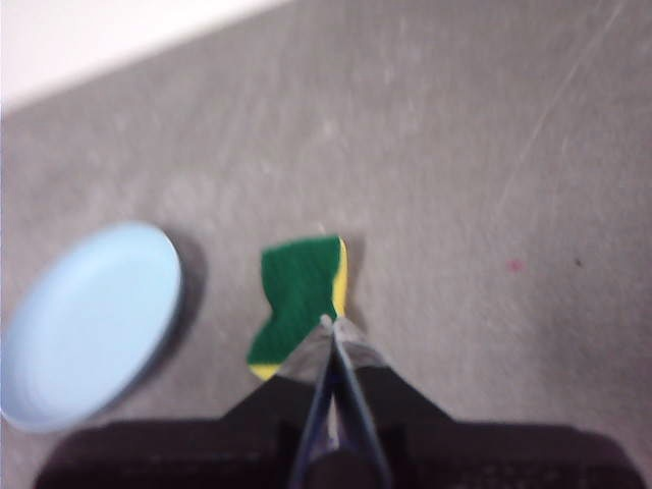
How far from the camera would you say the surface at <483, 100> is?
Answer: approximately 400 mm
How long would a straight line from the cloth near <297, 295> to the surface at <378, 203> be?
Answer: approximately 112 mm
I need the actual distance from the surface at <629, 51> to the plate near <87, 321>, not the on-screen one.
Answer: approximately 528 mm
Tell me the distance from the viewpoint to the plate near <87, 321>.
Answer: approximately 441 mm
